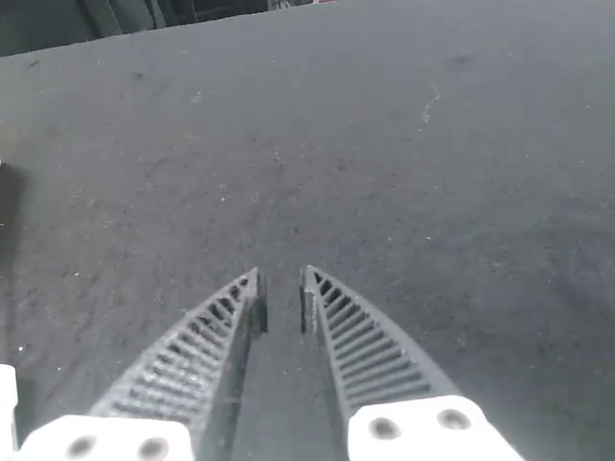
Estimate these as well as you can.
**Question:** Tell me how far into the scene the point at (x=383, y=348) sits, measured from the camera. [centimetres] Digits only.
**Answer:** 10.1

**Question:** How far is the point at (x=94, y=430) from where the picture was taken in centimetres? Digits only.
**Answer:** 7.7

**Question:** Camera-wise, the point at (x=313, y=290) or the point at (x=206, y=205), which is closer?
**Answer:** point at (x=313, y=290)

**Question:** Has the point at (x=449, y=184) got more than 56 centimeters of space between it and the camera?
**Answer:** No

